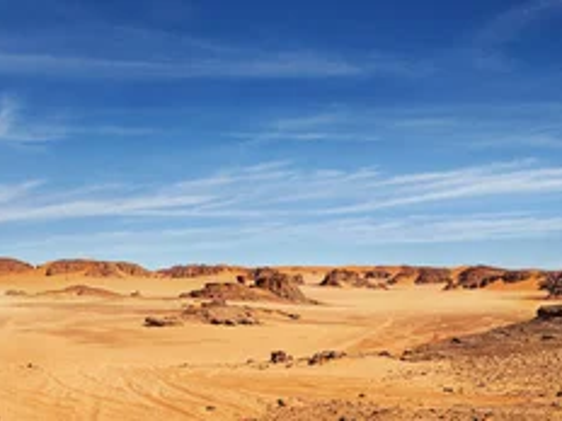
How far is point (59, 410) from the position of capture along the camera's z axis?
15746 mm

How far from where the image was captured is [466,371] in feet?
65.1

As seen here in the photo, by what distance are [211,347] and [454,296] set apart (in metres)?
50.2

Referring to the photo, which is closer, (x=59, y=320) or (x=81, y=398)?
(x=81, y=398)

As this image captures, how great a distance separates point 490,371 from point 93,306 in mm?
36254

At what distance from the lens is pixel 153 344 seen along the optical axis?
3164 cm

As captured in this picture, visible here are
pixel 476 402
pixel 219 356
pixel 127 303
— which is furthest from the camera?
pixel 127 303

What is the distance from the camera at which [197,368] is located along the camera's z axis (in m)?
22.1

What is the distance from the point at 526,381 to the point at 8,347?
58.3 ft

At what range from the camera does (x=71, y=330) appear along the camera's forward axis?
1499 inches

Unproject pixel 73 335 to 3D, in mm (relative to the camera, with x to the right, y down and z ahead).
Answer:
(-6707, 4105, 35987)

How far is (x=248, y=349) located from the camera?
99.0 ft

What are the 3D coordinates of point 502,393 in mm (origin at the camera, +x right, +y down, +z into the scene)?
(3501, 2913, 16375)

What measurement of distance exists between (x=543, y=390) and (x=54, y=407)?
24.2 ft

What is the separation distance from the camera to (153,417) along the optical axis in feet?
50.4

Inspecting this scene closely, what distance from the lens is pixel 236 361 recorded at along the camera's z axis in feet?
82.4

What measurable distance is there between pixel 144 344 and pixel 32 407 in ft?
52.1

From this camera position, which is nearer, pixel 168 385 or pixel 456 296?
pixel 168 385

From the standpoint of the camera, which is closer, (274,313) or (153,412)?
(153,412)

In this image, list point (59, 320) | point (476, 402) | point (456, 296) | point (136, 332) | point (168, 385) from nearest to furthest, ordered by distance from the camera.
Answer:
point (476, 402) < point (168, 385) < point (136, 332) < point (59, 320) < point (456, 296)

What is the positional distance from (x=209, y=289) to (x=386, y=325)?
800 inches

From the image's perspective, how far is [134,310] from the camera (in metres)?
49.7

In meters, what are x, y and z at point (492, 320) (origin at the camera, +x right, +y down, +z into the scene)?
(9.17, 4.81, 44.91)
